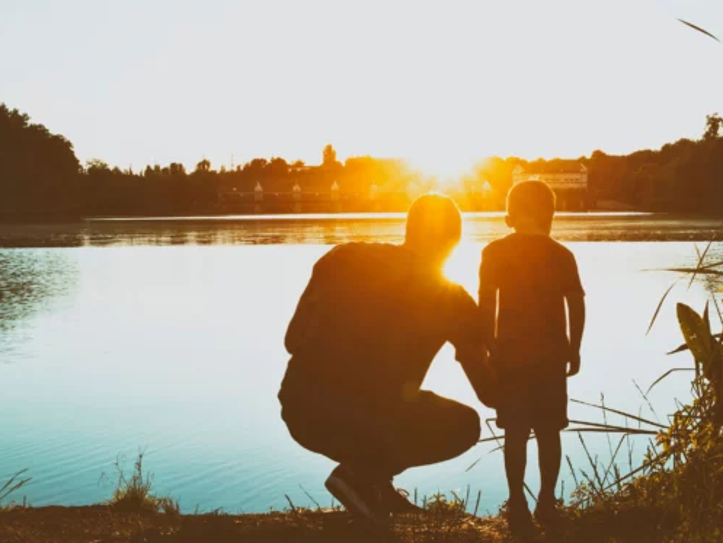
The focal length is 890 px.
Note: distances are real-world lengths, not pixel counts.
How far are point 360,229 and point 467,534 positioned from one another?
44.5 m

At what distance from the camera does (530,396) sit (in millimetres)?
3787

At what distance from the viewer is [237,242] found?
1465 inches

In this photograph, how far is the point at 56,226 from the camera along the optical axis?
206ft

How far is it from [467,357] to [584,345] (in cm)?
822

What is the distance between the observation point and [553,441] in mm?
3842

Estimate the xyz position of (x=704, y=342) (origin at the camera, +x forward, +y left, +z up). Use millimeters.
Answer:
(4129, -1605, -333)

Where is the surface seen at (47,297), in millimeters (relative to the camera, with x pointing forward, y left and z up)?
(17169, 6026, -503)

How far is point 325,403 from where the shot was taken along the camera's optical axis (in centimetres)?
362

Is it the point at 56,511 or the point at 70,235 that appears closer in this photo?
the point at 56,511

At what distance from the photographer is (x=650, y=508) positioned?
3757 mm

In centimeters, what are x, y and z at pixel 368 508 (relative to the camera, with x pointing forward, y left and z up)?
(362, -3, -97)

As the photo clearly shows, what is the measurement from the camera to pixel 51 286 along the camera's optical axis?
19369 millimetres

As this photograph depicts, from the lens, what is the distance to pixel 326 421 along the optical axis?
143 inches

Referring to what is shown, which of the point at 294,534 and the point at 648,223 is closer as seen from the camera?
the point at 294,534

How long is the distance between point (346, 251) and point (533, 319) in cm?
86

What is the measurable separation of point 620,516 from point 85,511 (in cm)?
253

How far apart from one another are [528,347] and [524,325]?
0.31ft

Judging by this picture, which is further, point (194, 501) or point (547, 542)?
point (194, 501)

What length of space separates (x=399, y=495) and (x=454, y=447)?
1.50ft

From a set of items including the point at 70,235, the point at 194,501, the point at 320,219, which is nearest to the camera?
the point at 194,501

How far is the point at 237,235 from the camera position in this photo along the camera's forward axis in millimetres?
45177

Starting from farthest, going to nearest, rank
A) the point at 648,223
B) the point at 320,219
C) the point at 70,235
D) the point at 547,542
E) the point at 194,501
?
the point at 320,219, the point at 648,223, the point at 70,235, the point at 194,501, the point at 547,542
